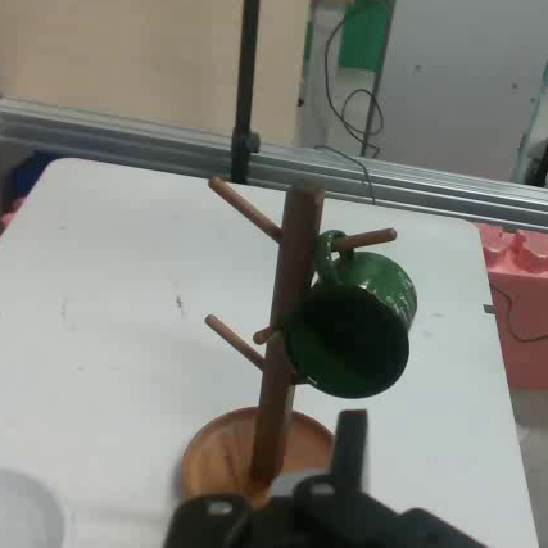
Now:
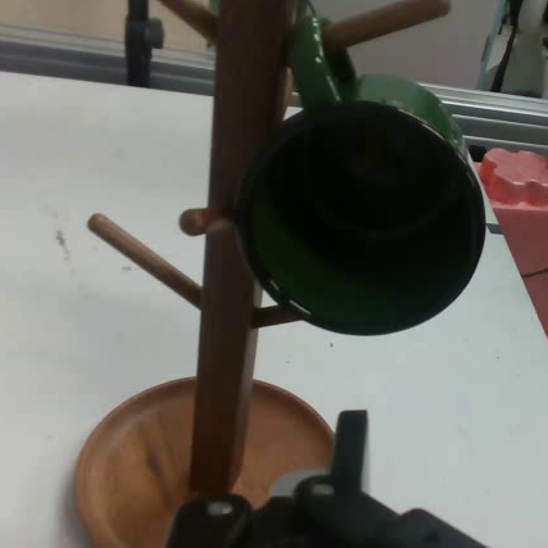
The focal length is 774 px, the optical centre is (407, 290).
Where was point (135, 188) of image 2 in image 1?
[231, 265]
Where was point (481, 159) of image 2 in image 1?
[515, 232]
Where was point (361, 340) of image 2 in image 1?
hidden
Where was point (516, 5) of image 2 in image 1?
out of view
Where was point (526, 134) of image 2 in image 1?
[545, 220]
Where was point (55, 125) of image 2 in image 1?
[179, 213]
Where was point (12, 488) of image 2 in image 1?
[143, 467]
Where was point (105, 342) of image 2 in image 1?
[204, 377]
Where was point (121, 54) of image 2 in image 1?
[228, 148]
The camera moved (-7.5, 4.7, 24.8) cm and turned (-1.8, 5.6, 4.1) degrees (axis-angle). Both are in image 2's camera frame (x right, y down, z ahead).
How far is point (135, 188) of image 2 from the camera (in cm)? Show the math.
Same point in image 1: (231, 265)
Lens distortion: small
Corrected for the turn = (231, 265) rotated by (1.8, -5.6, -4.1) degrees = (147, 255)
Parallax in y = 255 - 188 = 67 px
Pixels from centre = 255 - 290 = -35 px
Depth = (focal length × move down - pixels from centre × move ahead) / parallax = (774 × 4.7 - (-35) × 24.8) / 67 = (3637.8 - (-868)) / 67 = 4505.8 / 67 = 67.3 cm
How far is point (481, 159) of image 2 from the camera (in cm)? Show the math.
Same point in image 1: (515, 232)
Lens distortion: small
Corrected for the turn = (515, 232) rotated by (1.8, -5.6, -4.1) degrees = (434, 203)
Parallax in x = 434 - 481 = -47 px
Pixels from centre = 434 - 407 = 27 px
Depth = (focal length × move right - pixels from centre × move ahead) / parallax = (774 × (-7.5) - 27 × 24.8) / (-47) = (-5805 - 669.6) / (-47) = -6474.6 / (-47) = 137.8 cm
